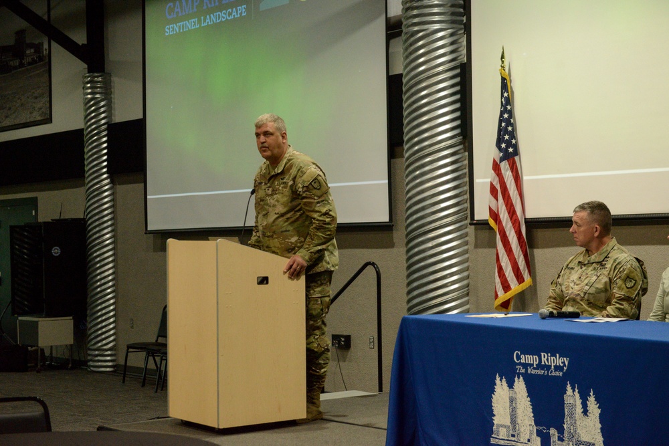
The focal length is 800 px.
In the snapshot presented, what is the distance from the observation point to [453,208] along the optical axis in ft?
17.0

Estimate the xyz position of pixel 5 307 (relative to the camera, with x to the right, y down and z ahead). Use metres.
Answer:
(-4.12, 1.05, 10.02)

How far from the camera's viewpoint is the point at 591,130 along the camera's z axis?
15.8 feet

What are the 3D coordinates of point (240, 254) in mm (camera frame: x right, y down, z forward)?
(-477, 159, 4066)

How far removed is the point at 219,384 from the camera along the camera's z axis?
3.98 metres

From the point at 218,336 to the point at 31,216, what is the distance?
6491 mm

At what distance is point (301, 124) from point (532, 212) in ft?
7.22

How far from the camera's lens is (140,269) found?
27.2 ft

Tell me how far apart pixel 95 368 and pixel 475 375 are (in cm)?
612

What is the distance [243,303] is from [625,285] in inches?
72.3

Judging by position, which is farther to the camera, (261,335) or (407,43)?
(407,43)

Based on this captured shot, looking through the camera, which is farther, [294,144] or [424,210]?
[294,144]

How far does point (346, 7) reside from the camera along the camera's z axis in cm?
618

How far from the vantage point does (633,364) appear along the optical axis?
8.51 feet

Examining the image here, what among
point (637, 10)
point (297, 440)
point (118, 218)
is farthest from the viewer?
point (118, 218)

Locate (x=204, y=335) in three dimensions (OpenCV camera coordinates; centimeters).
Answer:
(-67, 58, 414)

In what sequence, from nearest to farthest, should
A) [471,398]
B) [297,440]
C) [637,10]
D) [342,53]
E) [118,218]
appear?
[471,398] < [297,440] < [637,10] < [342,53] < [118,218]

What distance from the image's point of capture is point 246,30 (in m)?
6.98

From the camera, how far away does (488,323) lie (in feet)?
10.2

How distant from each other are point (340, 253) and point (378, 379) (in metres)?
1.12

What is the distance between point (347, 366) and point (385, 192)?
144 centimetres

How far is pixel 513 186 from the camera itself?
16.5 ft

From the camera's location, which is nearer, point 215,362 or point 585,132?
point 215,362
